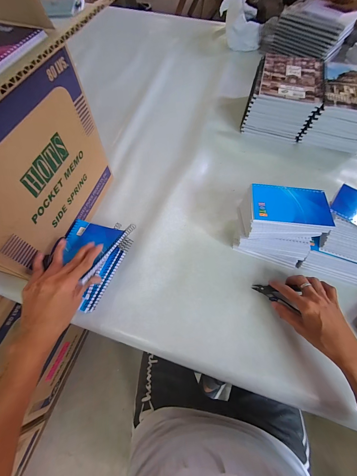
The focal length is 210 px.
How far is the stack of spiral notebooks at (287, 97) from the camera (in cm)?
59.5
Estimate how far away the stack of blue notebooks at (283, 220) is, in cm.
41.2
